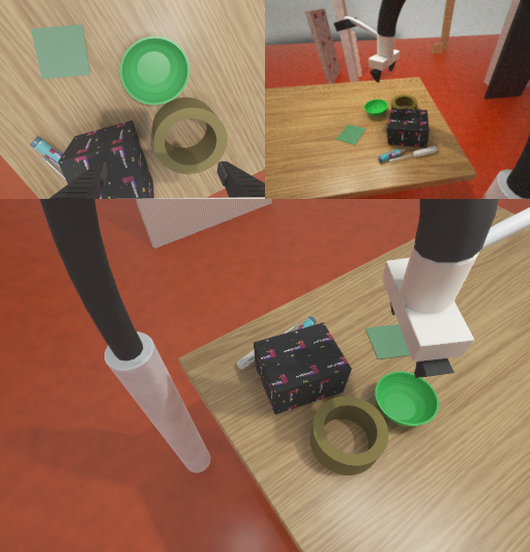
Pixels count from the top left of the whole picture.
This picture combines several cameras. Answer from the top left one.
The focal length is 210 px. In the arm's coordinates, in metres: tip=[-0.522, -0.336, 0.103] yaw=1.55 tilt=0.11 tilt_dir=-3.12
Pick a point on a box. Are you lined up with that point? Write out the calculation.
Box: at (117, 157)
Where the gripper would land: (152, 98)
Gap right in the picture ≈ -0.049 m
Gap up in the picture ≈ -0.059 m
Picture right, in the arm's axes = (cos(yaw), sin(yaw)) = (cos(1.55), sin(1.55)) = (0.021, 1.000)
Picture up, in the arm's axes = (-sin(yaw), cos(yaw)) = (-1.000, 0.021)
Move = gap right × picture right + gap up × picture up = -0.049 × (0.021, 1.000) + (-0.059) × (-1.000, 0.021) = (0.058, -0.050) m
Goal = tip + move = (-0.522, -0.336) + (0.058, -0.050) = (-0.464, -0.386) m
Length of the move = √(0.058² + (-0.050)²) = 0.077 m
Lined up (within 0.02 m)? 0.077 ≥ 0.02, so no
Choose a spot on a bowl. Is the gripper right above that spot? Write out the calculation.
Bowl: at (154, 70)
Where the gripper would land: (152, 98)
Gap right in the picture ≈ 0.002 m
Gap up in the picture ≈ 0.047 m
Picture right, in the arm's axes = (cos(yaw), sin(yaw)) = (cos(1.55), sin(1.55)) = (0.021, 1.000)
Picture up, in the arm's axes = (-sin(yaw), cos(yaw)) = (-1.000, 0.021)
Move = gap right × picture right + gap up × picture up = 0.002 × (0.021, 1.000) + 0.047 × (-1.000, 0.021) = (-0.047, 0.003) m
Goal = tip + move = (-0.522, -0.336) + (-0.047, 0.003) = (-0.569, -0.333) m
Length of the move = √((-0.047)² + 0.003²) = 0.047 m
Lined up (within 0.02 m)? 0.047 ≥ 0.02, so no
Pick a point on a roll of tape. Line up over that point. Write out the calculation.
Roll of tape: at (197, 152)
Where the gripper would land: (152, 98)
Gap right in the picture ≈ 0.072 m
Gap up in the picture ≈ -0.086 m
Picture right, in the arm's axes = (cos(yaw), sin(yaw)) = (cos(1.55), sin(1.55)) = (0.021, 1.000)
Picture up, in the arm's axes = (-sin(yaw), cos(yaw)) = (-1.000, 0.021)
Move = gap right × picture right + gap up × picture up = 0.072 × (0.021, 1.000) + (-0.086) × (-1.000, 0.021) = (0.088, 0.070) m
Goal = tip + move = (-0.522, -0.336) + (0.088, 0.070) = (-0.434, -0.266) m
Length of the move = √(0.088² + 0.070²) = 0.112 m
Already lined up (within 0.02 m)? 0.112 ≥ 0.02, so no
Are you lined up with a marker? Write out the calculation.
Marker: at (46, 149)
Where the gripper would land: (152, 98)
Gap right in the picture ≈ -0.173 m
Gap up in the picture ≈ -0.083 m
Picture right, in the arm's axes = (cos(yaw), sin(yaw)) = (cos(1.55), sin(1.55)) = (0.021, 1.000)
Picture up, in the arm's axes = (-sin(yaw), cos(yaw)) = (-1.000, 0.021)
Move = gap right × picture right + gap up × picture up = -0.173 × (0.021, 1.000) + (-0.083) × (-1.000, 0.021) = (0.079, -0.175) m
Goal = tip + move = (-0.522, -0.336) + (0.079, -0.175) = (-0.443, -0.511) m
Length of the move = √(0.079² + (-0.175)²) = 0.192 m
Lined up (within 0.02 m)? 0.192 ≥ 0.02, so no
